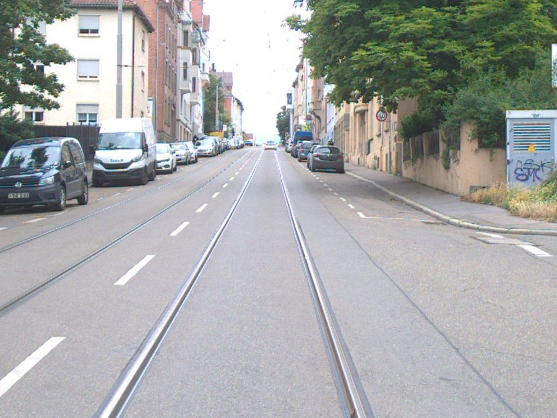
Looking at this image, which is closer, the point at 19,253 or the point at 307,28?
the point at 19,253

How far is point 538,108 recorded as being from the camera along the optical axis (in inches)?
1071

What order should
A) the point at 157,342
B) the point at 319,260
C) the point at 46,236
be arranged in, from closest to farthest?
the point at 157,342
the point at 319,260
the point at 46,236

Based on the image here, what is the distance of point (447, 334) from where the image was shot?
819 cm

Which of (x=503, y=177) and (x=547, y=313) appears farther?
(x=503, y=177)

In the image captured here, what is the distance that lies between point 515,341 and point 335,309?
201cm

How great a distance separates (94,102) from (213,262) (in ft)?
168

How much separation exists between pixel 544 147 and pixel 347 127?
46707mm

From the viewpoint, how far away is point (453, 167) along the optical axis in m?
30.1

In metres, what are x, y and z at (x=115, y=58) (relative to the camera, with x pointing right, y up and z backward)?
(-10.77, 9.53, -62.79)

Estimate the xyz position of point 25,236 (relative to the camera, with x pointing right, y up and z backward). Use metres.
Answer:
(-4.39, -0.45, -16.72)

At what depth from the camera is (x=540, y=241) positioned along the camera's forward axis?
1673 cm

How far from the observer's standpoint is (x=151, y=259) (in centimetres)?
1347

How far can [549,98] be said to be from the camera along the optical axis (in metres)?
28.0

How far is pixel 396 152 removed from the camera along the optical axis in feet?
143

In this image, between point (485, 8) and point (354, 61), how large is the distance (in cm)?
533

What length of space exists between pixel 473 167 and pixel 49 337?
22050 mm

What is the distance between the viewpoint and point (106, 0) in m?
62.8

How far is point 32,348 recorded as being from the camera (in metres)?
7.59

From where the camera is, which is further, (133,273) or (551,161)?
(551,161)

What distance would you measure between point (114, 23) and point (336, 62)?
30.4m

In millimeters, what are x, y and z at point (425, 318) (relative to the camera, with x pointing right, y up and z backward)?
(1370, -969, -8878)

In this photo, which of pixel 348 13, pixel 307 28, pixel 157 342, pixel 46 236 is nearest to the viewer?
pixel 157 342
